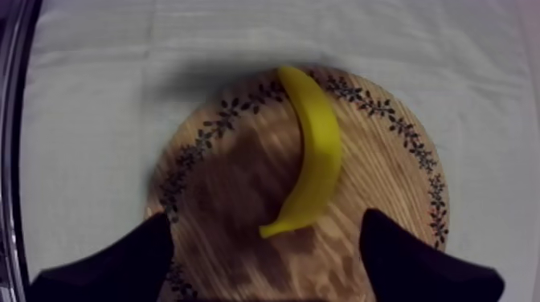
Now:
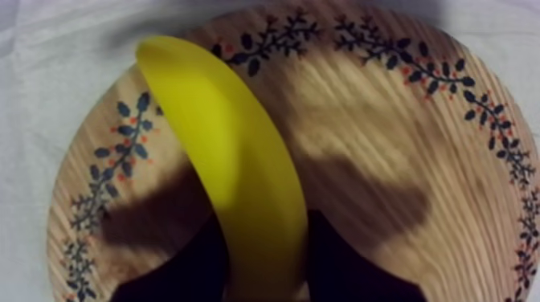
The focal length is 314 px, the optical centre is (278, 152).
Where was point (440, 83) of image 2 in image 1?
[375, 110]
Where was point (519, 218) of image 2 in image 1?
[428, 191]
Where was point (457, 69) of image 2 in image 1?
[385, 104]
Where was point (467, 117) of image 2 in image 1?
[390, 129]
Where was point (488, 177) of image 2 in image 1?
[404, 163]
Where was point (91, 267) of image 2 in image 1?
[181, 190]
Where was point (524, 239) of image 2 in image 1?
[434, 206]
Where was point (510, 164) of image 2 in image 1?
[418, 157]
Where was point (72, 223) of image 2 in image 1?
[178, 161]
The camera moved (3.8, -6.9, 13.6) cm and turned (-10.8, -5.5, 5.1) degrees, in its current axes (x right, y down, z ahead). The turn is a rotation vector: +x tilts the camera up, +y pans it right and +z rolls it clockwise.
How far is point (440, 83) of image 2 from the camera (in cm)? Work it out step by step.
In image 1: (375, 110)
Lens distortion: too large to triangulate
Depth by eye: about 13.0 cm
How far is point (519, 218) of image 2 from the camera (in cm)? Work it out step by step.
In image 1: (428, 191)
Lens distortion: too large to triangulate
Depth by eye: about 14.4 cm
